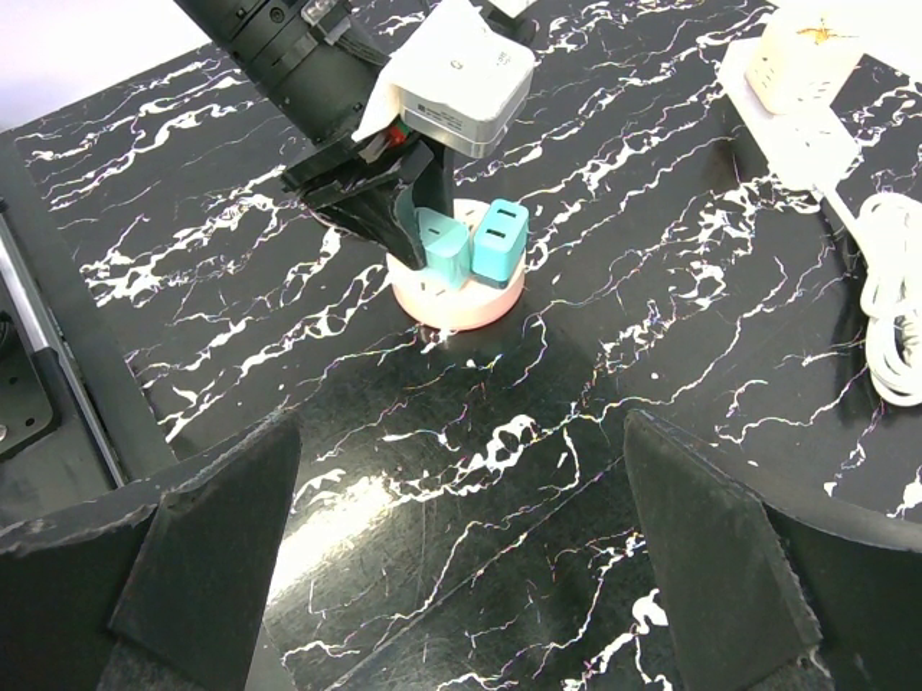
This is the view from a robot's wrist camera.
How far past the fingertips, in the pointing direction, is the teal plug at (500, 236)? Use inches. about 8.0 in
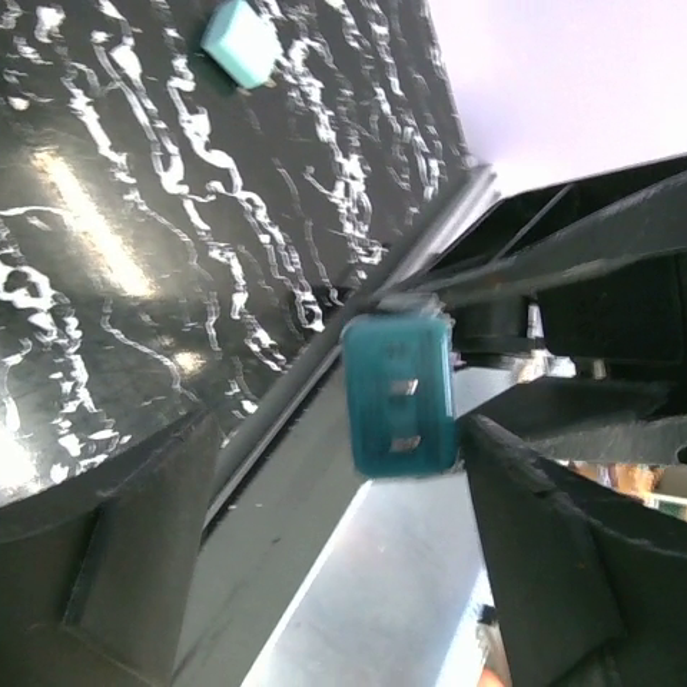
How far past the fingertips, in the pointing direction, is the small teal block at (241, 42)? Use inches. about 13.2 in
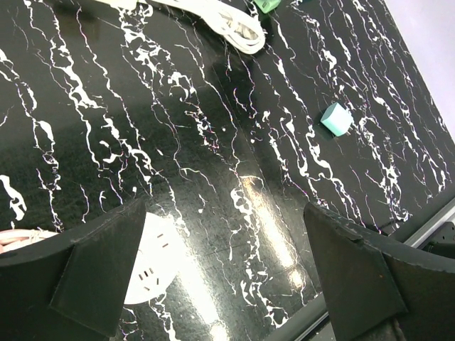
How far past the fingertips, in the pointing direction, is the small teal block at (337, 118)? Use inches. about 11.7 in
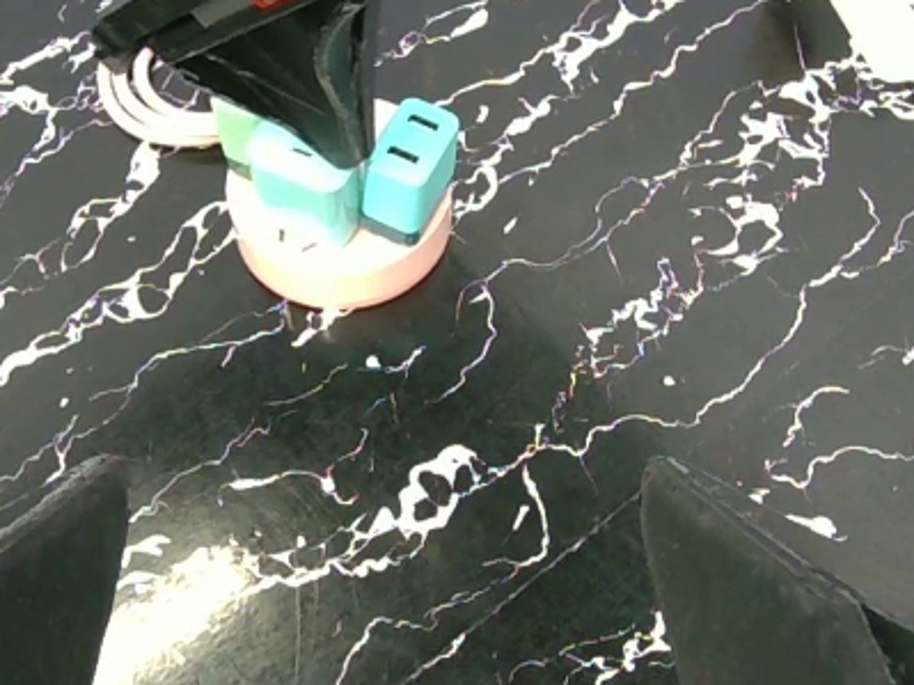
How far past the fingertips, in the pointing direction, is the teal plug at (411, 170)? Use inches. about 7.7 in
